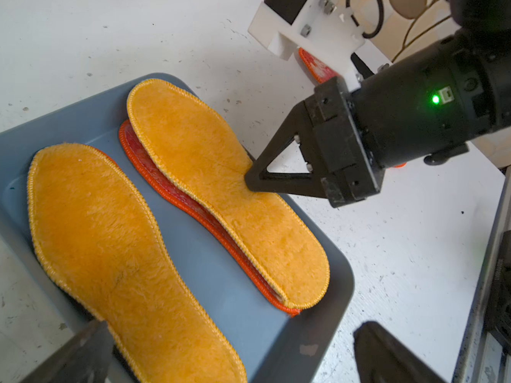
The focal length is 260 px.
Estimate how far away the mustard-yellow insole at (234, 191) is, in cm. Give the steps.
Physical size: about 24.0 cm
Edge pixels: (136, 85), (326, 290)
Size in pixels = sqrt((326 - 136)^2 + (290 - 85)^2) = 280 px
Distance = focal length * physical size / size in pixels = 260 * 24.0 / 280 = 22.3 cm
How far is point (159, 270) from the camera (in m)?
0.196
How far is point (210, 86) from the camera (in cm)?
32.8
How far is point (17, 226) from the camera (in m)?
0.192
